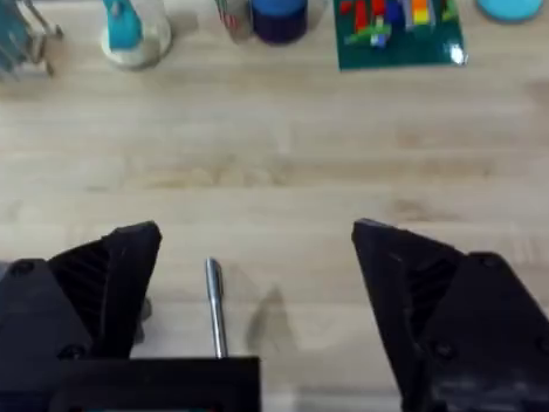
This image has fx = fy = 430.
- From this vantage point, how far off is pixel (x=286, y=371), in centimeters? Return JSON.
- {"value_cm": 43.2}
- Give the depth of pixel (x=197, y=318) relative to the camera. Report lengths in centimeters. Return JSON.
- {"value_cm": 45.3}
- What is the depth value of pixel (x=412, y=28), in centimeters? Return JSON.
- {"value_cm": 50.0}
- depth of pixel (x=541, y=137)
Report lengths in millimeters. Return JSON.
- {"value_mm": 509}
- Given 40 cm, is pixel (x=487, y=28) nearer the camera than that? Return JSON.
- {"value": false}
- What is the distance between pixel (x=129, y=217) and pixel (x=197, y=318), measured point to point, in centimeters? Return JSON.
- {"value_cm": 14.6}
